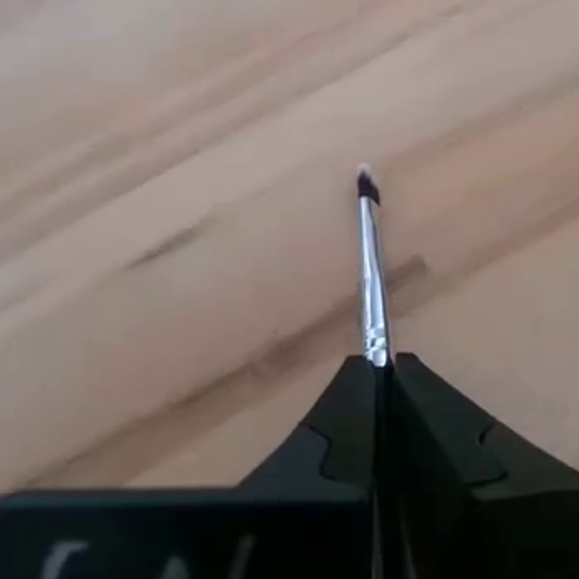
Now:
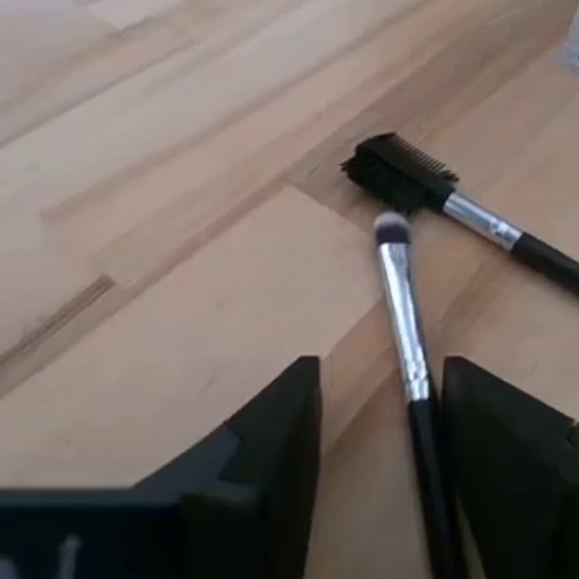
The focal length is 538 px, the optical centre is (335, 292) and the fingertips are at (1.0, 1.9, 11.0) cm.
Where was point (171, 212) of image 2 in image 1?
[485, 198]
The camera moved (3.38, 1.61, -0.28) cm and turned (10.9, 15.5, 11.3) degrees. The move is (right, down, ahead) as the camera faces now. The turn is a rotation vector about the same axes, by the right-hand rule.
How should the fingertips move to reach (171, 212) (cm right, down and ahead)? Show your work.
Match in image 1: (485, 198)
Lens distortion: small
With the camera's turn undone = (485, 198) rotated by (-10.9, -15.5, -11.3) degrees = (325, 291)
Shift in x = 325 - 171 = 154 px
Pixels from centre = 325 - 335 = -10 px
Depth = (focal length * move right - pixels from centre * move ahead) / shift = (538 * 3.38 - (-10) * (-0.28)) / 154 = (1818.44 - 2.8) / 154 = 1815.64 / 154 = 11.8 cm
Right of the camera = (x - centre x) * depth / focal length = (171 - 335) * 11.8 / 538 = -3.6 cm
Down from the camera = (y - centre y) * depth / focal length = (212 - 292) * 11.8 / 538 = -1.8 cm
Offset = (right, down, depth) - fingertips = (-3.6, -1.8, 11.8) - (1.0, 1.9, 11.0) = (-4.6, -3.7, 0.8) cm
Between the fingers? no
